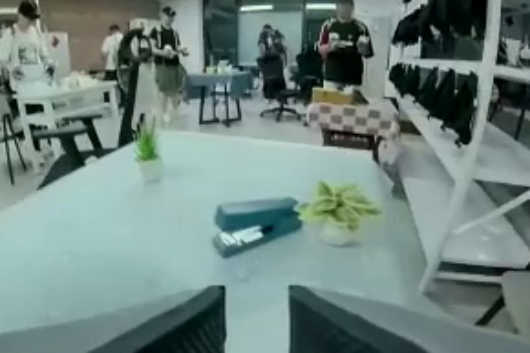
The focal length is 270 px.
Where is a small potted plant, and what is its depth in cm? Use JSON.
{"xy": [337, 207], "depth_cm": 33.2}
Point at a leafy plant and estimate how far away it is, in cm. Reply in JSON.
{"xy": [147, 132], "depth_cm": 50.7}
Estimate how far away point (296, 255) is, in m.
0.340
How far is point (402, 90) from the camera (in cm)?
196.7
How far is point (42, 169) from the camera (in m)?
2.374
